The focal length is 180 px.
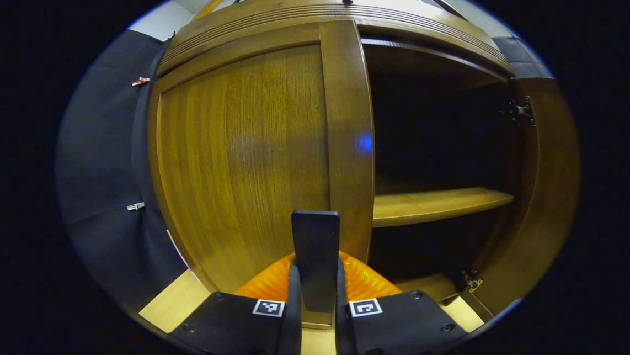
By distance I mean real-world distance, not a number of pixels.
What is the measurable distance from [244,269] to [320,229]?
135 mm

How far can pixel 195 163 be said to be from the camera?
0.136m

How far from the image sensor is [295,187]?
12.9 centimetres

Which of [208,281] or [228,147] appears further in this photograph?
[208,281]

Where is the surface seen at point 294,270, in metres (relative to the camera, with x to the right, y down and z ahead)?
(-0.013, 0.065, 0.095)

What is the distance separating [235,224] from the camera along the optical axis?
14.5 cm

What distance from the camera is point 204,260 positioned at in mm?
171

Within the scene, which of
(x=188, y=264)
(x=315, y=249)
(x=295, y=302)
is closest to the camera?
(x=295, y=302)

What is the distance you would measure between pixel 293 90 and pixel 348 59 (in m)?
0.048

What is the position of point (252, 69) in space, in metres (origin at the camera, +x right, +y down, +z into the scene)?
(-0.049, -0.094, 0.106)

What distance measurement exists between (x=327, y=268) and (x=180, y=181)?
0.547 feet

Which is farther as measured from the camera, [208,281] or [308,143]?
[208,281]

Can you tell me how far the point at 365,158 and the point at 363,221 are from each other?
0.052m

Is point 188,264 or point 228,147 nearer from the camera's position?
point 228,147

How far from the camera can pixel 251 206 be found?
5.43 inches

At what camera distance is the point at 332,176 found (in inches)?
4.64

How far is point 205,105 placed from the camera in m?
0.119

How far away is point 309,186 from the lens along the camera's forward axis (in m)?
0.127

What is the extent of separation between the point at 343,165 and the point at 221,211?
0.118 m

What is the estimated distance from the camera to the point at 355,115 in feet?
0.345

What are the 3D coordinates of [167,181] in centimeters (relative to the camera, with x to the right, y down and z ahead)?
(-16.7, 0.7, 14.8)

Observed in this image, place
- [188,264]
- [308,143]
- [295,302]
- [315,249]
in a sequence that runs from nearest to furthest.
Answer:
1. [295,302]
2. [315,249]
3. [308,143]
4. [188,264]
